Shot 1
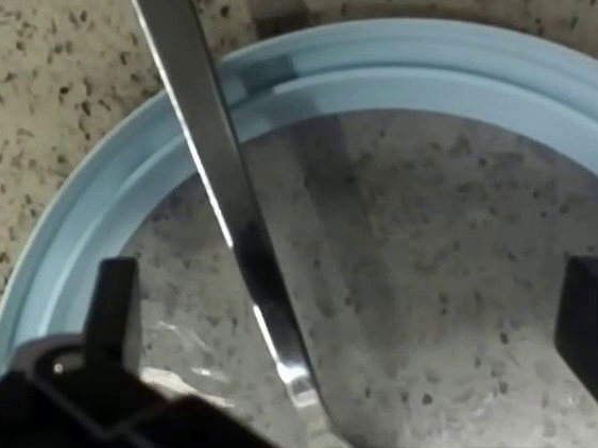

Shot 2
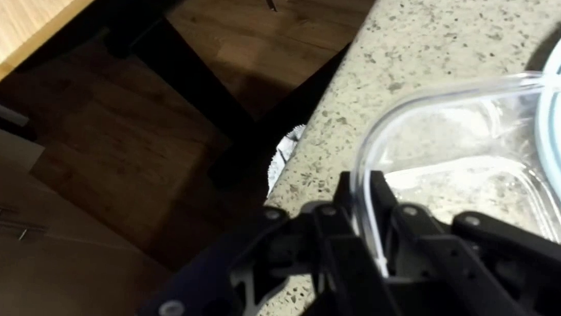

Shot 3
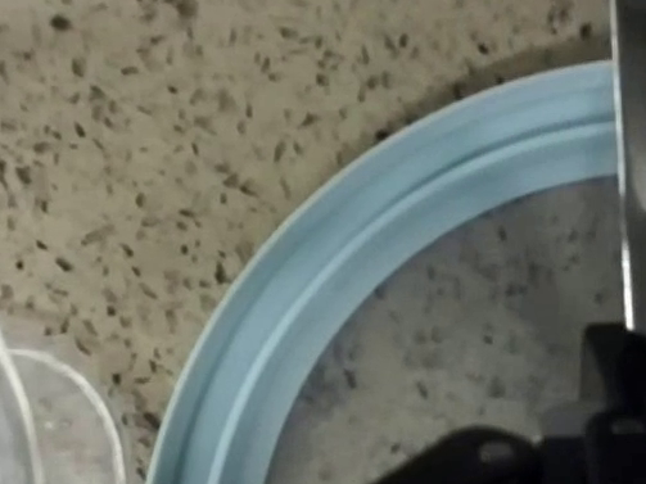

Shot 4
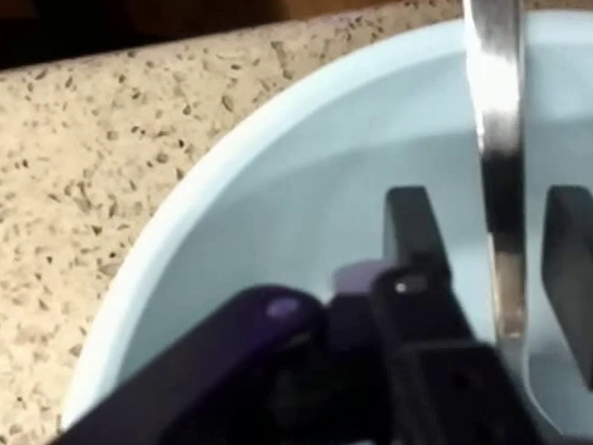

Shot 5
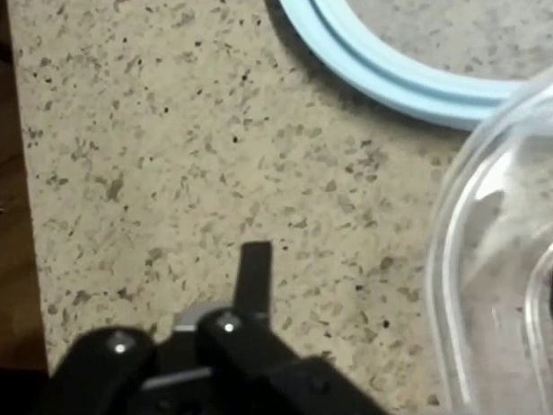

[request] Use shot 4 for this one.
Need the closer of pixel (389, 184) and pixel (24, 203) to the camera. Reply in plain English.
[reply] pixel (389, 184)
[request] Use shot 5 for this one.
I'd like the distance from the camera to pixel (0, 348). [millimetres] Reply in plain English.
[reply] The depth is 1312 millimetres.
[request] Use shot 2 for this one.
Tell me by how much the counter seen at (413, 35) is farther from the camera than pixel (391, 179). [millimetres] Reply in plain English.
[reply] Depth difference is 40 millimetres.
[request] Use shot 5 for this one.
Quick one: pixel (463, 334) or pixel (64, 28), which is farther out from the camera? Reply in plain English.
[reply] I'd go with pixel (64, 28).
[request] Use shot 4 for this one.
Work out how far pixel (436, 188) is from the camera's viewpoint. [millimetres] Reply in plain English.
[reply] Approximately 210 millimetres.
